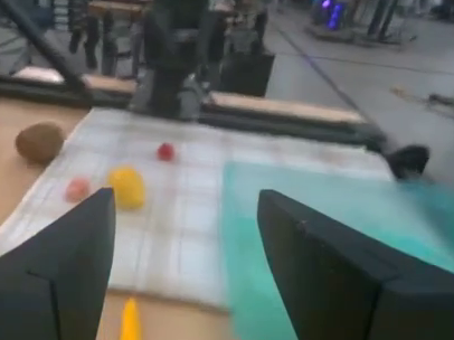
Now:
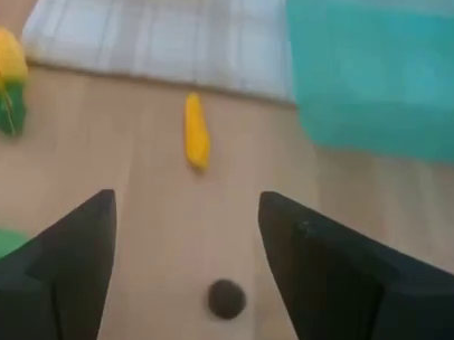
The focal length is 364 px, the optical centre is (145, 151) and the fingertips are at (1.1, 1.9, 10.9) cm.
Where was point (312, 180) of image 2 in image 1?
out of view
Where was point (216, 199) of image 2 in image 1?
out of view
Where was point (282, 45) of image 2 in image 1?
[217, 257]
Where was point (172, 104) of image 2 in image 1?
[111, 308]
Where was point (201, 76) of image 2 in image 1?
[140, 283]
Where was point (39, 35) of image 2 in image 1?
[4, 240]
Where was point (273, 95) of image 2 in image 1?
[207, 301]
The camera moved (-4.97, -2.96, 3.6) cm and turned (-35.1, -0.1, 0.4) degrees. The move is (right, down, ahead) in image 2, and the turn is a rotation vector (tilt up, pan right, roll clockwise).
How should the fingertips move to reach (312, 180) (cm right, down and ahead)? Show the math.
Same point in image 1: out of view, so can't triangulate
Estimated depth ≈ 27.5 cm
Right of the camera = (x − centre x) × depth ÷ focal length = (312 − 145) × 27.5 ÷ 364 = 12.6 cm
Down from the camera = (y − centre y) × depth ÷ focal length = (180 − 151) × 27.5 ÷ 364 = 2.2 cm
Offset = (right, down, depth) − fingertips = (12.6, 2.2, 27.5) − (1.1, 1.9, 10.9) = (11.5, 0.3, 16.6) cm
Would closing now pinch that exact spot? no
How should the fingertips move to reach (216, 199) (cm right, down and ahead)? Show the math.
Same point in image 1: out of view, so can't triangulate
Estimated depth ≈ 26.2 cm
Right of the camera = (x − centre x) × depth ÷ focal length = (216 − 145) × 26.2 ÷ 364 = 5.1 cm
Down from the camera = (y − centre y) × depth ÷ focal length = (199 − 151) × 26.2 ÷ 364 = 3.5 cm
Offset = (right, down, depth) − fingertips = (5.1, 3.5, 26.2) − (1.1, 1.9, 10.9) = (4.0, 1.6, 15.3) cm
Would closing now pinch that exact spot? no
